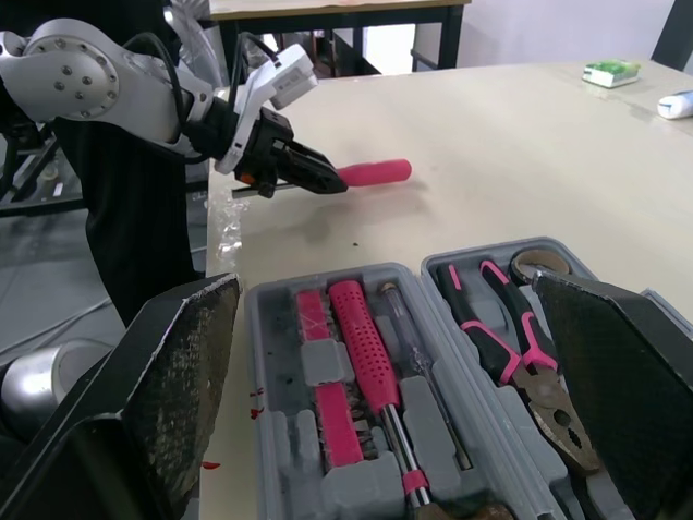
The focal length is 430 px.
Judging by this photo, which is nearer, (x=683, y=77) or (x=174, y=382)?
(x=174, y=382)

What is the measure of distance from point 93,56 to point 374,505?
324 mm

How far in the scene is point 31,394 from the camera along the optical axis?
0.306m

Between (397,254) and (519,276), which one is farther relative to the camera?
(397,254)

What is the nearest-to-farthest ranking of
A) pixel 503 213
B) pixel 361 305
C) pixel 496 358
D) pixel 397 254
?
1. pixel 496 358
2. pixel 361 305
3. pixel 397 254
4. pixel 503 213

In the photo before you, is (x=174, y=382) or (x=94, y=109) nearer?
(x=174, y=382)

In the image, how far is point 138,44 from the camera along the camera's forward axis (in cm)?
32.6

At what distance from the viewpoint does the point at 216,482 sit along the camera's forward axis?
8.24 inches

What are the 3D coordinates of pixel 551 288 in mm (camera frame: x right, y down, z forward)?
(47, 6, 96)

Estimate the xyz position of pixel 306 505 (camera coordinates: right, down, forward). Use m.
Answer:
(-0.018, 0.113, 0.192)

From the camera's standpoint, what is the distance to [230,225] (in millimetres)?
384

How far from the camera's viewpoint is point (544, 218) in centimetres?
39.5

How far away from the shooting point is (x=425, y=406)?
23.0cm

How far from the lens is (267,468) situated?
0.201 meters

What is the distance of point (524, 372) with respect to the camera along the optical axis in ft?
0.793

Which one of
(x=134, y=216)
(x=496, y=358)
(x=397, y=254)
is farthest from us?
(x=134, y=216)

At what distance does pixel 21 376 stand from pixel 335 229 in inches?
10.66

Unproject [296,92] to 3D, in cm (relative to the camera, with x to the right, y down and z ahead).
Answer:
(-4.0, -13.4, 33.7)

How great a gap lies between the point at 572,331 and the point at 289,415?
0.574 ft

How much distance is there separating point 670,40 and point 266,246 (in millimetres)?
873

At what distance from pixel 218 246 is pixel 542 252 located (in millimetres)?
261

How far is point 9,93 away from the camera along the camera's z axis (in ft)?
0.930

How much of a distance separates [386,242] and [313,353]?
14.5 centimetres
